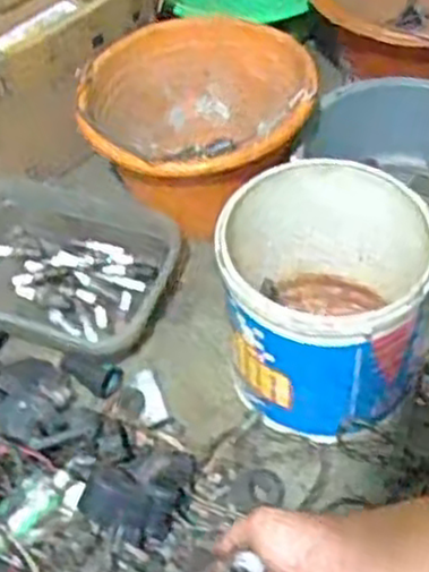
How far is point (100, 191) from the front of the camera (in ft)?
2.995

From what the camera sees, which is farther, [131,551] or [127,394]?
[127,394]

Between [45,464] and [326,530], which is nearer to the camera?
[326,530]

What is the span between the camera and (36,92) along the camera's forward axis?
87.8cm

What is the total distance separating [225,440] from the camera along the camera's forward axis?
0.790m

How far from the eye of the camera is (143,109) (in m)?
0.949

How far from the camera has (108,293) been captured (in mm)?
885

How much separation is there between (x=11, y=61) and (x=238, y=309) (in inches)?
14.49

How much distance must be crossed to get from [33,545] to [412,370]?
0.350 meters

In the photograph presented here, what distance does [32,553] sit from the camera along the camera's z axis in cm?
70.9

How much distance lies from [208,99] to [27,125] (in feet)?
0.749

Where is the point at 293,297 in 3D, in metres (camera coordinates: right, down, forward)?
(0.084, 0.011, 0.902)

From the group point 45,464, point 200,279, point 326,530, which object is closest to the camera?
point 326,530

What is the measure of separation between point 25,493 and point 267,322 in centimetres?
25.0

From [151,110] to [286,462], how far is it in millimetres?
425

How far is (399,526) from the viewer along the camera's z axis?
0.514 m

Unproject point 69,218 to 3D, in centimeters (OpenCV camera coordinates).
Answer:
(-16.0, -7.5, 92.4)

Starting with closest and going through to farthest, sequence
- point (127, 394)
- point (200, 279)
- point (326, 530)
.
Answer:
point (326, 530), point (127, 394), point (200, 279)

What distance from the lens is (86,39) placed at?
2.897 ft

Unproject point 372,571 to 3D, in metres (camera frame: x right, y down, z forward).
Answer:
(0.093, 0.166, 0.514)

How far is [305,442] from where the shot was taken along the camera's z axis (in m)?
0.785

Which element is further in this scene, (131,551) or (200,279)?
(200,279)

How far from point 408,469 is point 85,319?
343 mm
